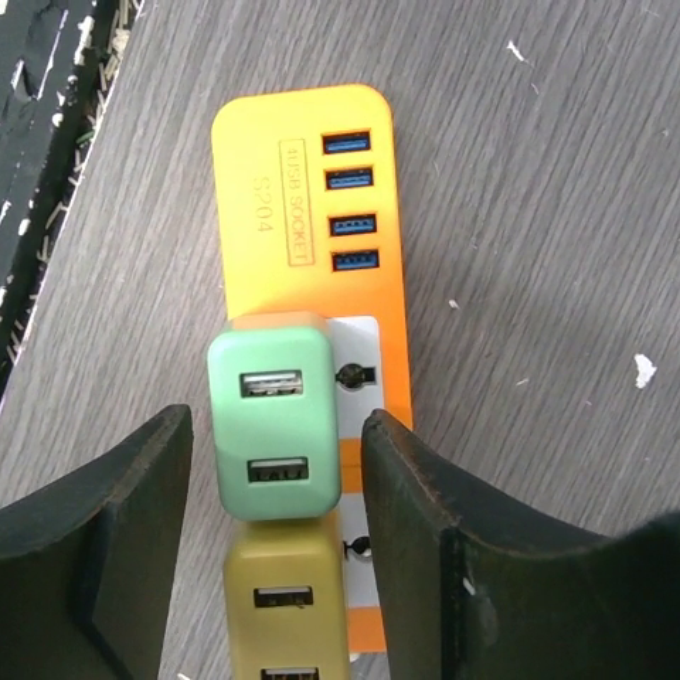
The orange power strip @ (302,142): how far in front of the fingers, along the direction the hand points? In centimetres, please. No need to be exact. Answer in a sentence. Only counting the approach direction, the orange power strip @ (302,142) is forward of the fingertip plane by 6 centimetres.
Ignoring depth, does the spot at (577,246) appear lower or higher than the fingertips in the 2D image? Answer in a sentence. The spot at (577,246) is higher in the 2D image.
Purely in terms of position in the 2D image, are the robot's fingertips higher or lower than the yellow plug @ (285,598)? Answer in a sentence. In the 2D image, the robot's fingertips appear higher than the yellow plug @ (285,598).
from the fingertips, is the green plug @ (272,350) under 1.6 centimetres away no
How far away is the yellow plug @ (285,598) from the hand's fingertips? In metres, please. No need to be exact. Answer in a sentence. The distance from the fingertips to the yellow plug @ (285,598) is 0.04 metres.
